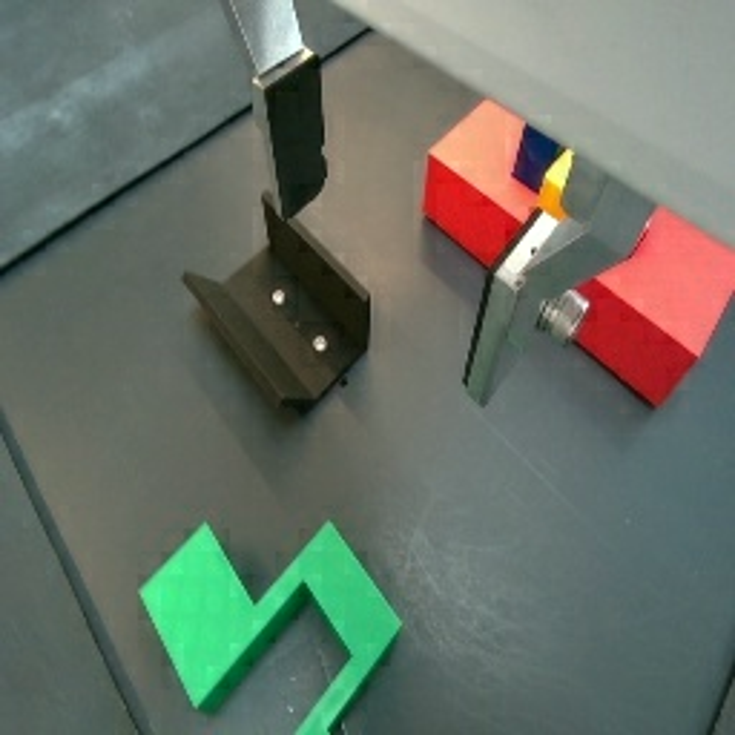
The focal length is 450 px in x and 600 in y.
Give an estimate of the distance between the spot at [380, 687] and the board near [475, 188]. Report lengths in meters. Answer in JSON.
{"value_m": 0.282}
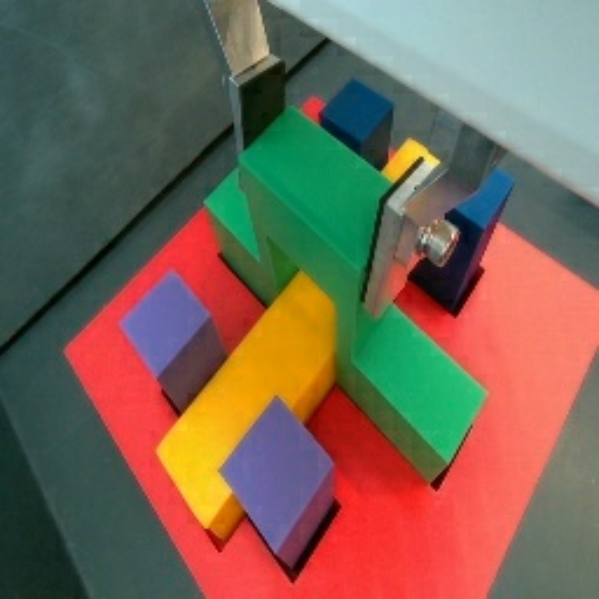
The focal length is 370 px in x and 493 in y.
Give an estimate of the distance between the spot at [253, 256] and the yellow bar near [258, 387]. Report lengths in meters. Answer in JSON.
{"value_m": 0.056}
